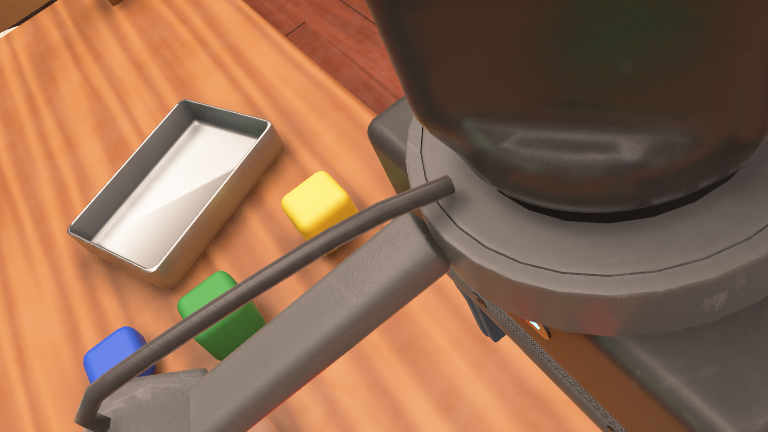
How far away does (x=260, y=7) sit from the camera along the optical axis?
2.348 metres

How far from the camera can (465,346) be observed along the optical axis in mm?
445

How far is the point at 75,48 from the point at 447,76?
0.859 meters

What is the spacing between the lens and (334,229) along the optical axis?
11.0 centimetres

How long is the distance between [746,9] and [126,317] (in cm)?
54.9

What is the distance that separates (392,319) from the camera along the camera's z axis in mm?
475

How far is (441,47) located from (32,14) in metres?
2.915

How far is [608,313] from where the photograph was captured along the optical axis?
0.100m

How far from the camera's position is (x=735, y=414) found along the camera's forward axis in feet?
0.307

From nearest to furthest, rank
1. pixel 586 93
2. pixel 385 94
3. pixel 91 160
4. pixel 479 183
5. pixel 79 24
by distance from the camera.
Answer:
pixel 586 93, pixel 479 183, pixel 91 160, pixel 79 24, pixel 385 94

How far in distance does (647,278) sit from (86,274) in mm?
581

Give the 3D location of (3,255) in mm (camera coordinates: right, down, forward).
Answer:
(-349, 36, 653)

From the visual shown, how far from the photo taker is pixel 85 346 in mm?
551

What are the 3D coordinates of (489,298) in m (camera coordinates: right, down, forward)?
(0.017, 0.013, 0.114)

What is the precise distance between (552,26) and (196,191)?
562 millimetres

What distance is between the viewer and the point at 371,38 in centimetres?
204.9

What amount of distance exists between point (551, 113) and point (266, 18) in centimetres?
232.5

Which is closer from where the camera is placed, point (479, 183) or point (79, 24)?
point (479, 183)

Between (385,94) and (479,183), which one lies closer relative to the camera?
(479,183)

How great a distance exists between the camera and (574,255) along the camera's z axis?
0.101m

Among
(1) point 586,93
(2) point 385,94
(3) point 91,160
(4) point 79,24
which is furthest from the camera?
(2) point 385,94

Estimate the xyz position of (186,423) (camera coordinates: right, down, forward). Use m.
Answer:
(-0.035, 0.036, 0.125)

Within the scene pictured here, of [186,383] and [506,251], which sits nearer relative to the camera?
[506,251]
